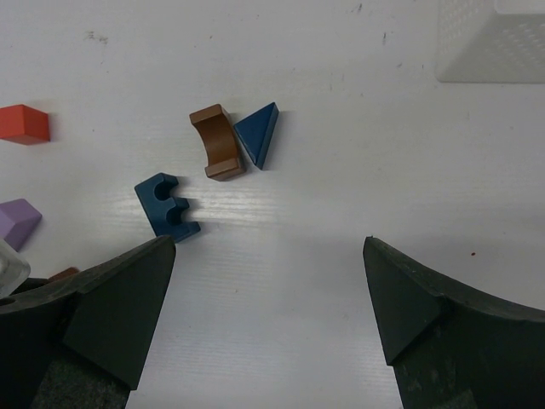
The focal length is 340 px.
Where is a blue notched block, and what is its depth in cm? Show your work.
Pixel: (167, 206)
Edges: (151, 176), (182, 239)
Span in the image = sqrt((182 - 151)^2 + (239 - 176)^2) = 70 px
Physical span ≈ 6.1 cm
Distance from the camera = focal length * physical span / span in the image = 340 * 6.1 / 70 = 29.6 cm
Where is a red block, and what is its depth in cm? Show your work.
Pixel: (24, 123)
Edges: (25, 105), (25, 144)
Span in the image = 144 - 105 = 39 px
Physical span ≈ 3.8 cm
Distance from the camera = focal length * physical span / span in the image = 340 * 3.8 / 39 = 33.1 cm
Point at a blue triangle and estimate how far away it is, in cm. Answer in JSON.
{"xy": [261, 132], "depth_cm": 28.1}
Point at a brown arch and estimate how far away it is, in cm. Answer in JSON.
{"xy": [217, 143], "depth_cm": 30.4}
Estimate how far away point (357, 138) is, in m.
0.300
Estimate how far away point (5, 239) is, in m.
0.315
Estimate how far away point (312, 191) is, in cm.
30.3
